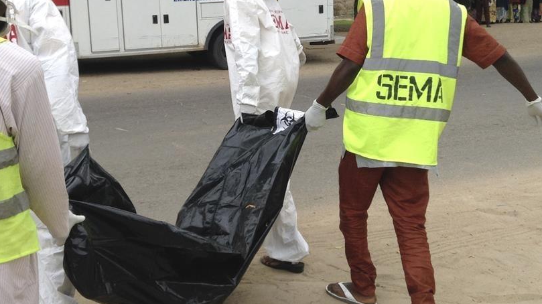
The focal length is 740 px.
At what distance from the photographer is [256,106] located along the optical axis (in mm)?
4130

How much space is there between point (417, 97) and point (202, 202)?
1163mm

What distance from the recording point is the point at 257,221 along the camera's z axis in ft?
11.5

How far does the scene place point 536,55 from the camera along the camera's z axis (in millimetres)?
14267

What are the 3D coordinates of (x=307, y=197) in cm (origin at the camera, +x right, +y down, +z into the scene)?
(29, 36, 588)

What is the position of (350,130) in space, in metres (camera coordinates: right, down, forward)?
(0.38, -0.11, 3.61)

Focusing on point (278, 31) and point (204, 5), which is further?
point (204, 5)

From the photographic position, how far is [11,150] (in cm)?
213

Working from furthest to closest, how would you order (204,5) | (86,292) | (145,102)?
1. (204,5)
2. (145,102)
3. (86,292)

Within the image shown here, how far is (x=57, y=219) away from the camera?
2320mm

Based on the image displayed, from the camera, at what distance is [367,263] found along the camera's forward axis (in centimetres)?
385

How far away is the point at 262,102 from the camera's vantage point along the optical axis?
4225mm

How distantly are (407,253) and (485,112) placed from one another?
5.73 meters

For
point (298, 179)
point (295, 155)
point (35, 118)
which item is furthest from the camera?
point (298, 179)

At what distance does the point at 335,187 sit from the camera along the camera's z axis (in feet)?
20.0

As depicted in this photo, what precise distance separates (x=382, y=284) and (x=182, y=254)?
143 centimetres

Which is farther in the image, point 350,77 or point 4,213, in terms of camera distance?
point 350,77

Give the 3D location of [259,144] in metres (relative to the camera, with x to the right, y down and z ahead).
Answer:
(-0.06, -0.04, 3.78)

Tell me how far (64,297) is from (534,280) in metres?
2.60

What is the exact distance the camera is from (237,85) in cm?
421

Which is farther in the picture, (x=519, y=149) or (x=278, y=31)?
(x=519, y=149)

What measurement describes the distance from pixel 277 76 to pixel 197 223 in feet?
3.43

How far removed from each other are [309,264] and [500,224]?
1.50 metres
